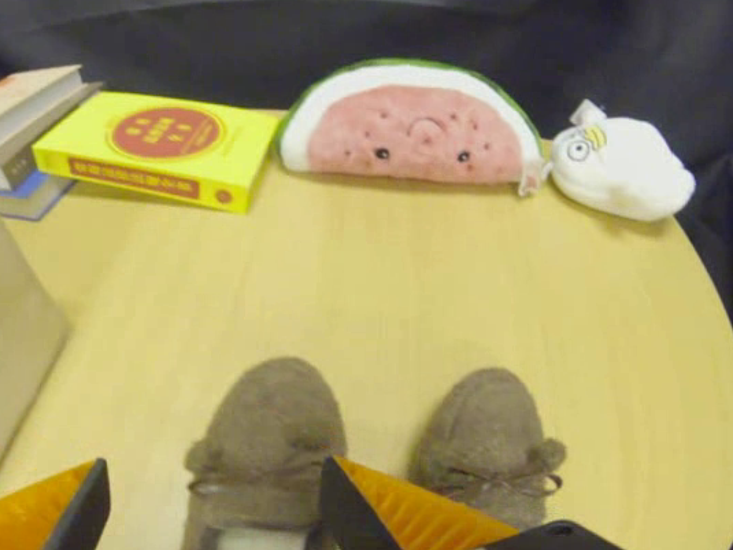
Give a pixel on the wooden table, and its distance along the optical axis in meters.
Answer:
[404, 290], 0.390 meters

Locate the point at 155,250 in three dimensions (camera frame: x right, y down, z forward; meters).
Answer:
(-0.200, -0.028, 0.388)

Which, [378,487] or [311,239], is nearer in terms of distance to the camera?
[378,487]

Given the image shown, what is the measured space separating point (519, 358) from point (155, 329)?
29.8 centimetres

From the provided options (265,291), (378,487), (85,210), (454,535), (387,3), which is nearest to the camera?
(454,535)

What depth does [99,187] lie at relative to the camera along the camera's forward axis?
45.8 cm

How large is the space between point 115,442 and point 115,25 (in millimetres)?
777

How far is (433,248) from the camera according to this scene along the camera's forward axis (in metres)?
0.439

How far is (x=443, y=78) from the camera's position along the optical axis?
0.439 metres

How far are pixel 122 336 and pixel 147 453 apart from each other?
118 mm

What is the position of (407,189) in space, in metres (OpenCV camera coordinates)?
(0.052, -0.113, 0.515)

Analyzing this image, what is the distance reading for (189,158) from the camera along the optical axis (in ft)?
1.409

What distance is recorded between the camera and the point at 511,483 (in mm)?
199

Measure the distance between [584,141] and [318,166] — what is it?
1.110 ft

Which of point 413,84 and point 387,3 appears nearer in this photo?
point 413,84

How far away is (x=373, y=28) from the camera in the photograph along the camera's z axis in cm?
62.6

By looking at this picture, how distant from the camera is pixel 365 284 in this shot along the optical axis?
1.278 feet

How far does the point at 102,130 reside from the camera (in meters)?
0.429
